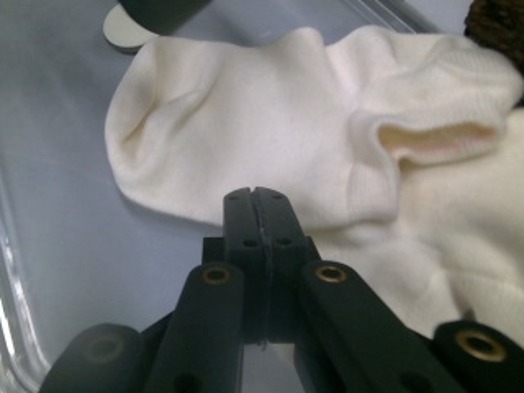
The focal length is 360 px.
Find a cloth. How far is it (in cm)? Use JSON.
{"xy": [293, 117], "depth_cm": 10.7}
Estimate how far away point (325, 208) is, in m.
0.091
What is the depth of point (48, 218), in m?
0.141
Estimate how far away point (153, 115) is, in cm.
12.1
